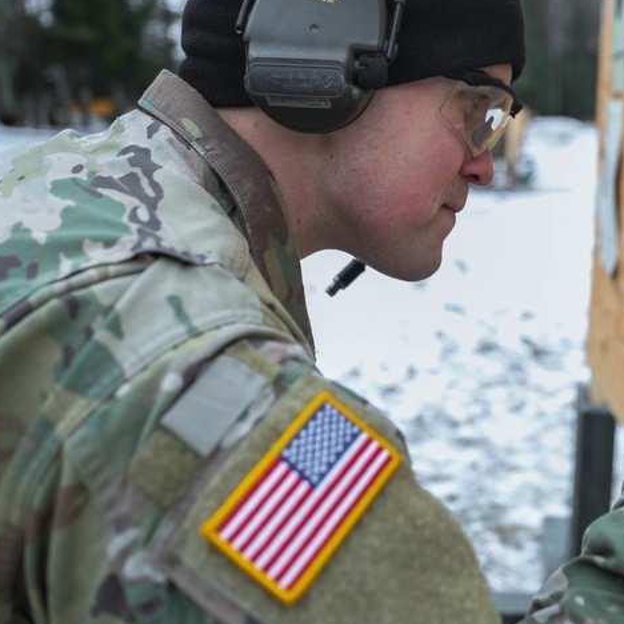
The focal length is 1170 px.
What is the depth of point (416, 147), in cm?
79.3
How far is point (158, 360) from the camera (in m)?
0.561
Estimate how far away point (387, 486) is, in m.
0.564
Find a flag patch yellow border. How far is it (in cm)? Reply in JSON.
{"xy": [302, 499], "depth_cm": 54.2}
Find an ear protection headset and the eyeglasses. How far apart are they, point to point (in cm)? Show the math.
Ear protection headset: at (323, 8), depth ~ 74.3 cm
Eyeglasses: at (480, 110), depth ~ 81.4 cm
Offset across the image ~ 11.8 cm
Depth offset = 81.4 - 74.3 = 7.1 cm
Straight-line distance = sqrt(offset across the image**2 + depth offset**2) = sqrt(11.8**2 + 7.1**2) = 13.8 cm
